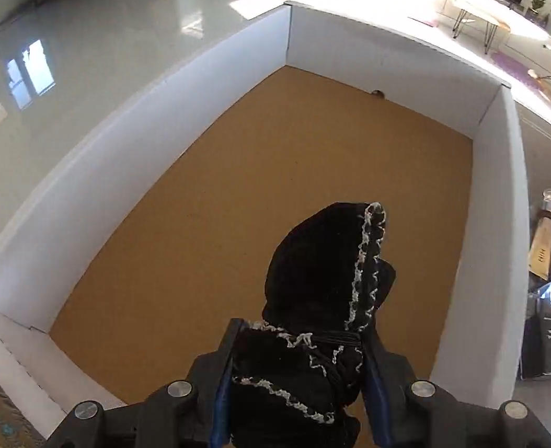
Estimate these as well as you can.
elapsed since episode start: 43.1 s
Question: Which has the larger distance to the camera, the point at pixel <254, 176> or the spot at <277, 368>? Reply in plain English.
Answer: The point at pixel <254, 176> is deeper.

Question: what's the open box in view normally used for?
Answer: Holding or storing things

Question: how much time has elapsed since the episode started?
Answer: 43.1 s

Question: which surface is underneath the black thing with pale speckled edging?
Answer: The brown bottom of the box

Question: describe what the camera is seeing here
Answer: A wrist or gripper camera looks down into an open box with white walls and a brown bottom, with black pieces trimmed in pale speckles at the lower centre.

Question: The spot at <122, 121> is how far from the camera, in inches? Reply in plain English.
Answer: The camera is 9.0 in from the spot at <122, 121>.

